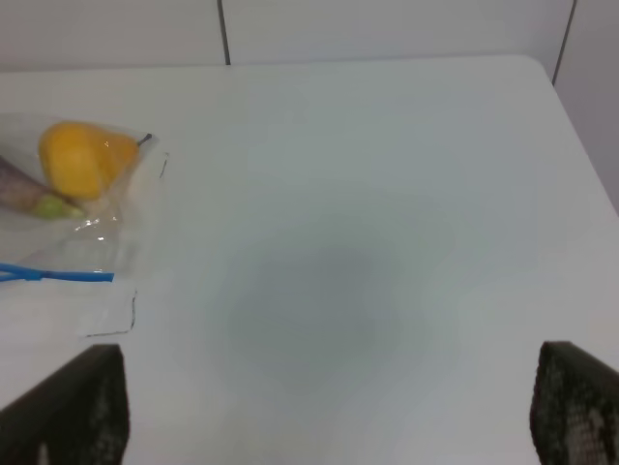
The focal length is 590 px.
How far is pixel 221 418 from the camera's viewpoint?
39.7 centimetres

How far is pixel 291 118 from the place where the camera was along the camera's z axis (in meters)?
0.61

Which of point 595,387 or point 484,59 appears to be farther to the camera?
point 484,59

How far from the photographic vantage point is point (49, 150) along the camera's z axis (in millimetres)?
518

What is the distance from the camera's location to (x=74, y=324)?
44.8cm

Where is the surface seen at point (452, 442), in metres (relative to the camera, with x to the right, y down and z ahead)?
(0.091, 0.135, 0.385)

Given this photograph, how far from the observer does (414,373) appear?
41.9 cm

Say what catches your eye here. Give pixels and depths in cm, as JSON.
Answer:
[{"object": "bag", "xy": [87, 233], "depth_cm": 50.7}]

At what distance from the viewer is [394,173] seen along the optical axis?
1.831ft

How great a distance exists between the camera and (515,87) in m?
0.65

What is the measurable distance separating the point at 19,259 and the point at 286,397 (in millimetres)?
254

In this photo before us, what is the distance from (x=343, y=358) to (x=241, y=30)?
42.8cm

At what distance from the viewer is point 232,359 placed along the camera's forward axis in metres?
0.43

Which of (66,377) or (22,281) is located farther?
(22,281)

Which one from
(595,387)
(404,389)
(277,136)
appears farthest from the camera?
(277,136)

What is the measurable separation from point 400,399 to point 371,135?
0.29 metres

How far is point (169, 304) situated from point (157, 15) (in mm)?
374

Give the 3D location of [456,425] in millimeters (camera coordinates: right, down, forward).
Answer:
(96, 127, 393)
